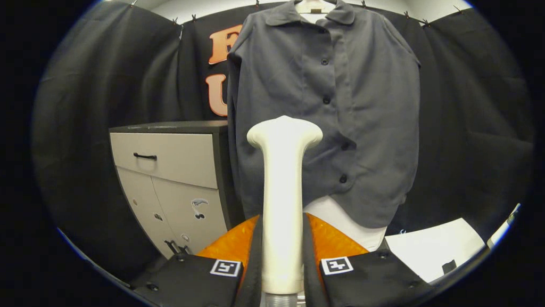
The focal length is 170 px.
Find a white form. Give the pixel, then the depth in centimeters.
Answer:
[347, 221], 35.9 centimeters

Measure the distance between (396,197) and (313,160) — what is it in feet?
0.751

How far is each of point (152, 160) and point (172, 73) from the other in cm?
93.4

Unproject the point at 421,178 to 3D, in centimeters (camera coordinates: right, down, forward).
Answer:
(94.7, 20.2, 80.2)

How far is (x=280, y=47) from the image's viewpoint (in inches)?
12.63

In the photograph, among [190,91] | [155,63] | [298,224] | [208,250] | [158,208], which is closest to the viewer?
[208,250]

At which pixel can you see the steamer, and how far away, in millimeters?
(282, 203), 128 millimeters

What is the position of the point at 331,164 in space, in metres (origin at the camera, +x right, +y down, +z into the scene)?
(0.118, 0.027, 0.338)

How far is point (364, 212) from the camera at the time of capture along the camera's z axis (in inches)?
13.37

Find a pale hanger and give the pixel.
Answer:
(311,3)

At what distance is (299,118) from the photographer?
33.7 cm

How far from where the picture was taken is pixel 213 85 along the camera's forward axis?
1.046 metres

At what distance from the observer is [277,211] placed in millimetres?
124

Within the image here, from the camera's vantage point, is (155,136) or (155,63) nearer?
(155,136)

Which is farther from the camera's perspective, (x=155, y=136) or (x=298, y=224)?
(x=155, y=136)

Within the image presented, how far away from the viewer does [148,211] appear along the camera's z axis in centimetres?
54.8

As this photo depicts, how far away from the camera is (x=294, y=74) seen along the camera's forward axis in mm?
326

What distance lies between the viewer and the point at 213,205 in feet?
1.437

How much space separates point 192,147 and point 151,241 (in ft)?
2.650

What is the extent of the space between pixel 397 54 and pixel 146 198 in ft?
3.041
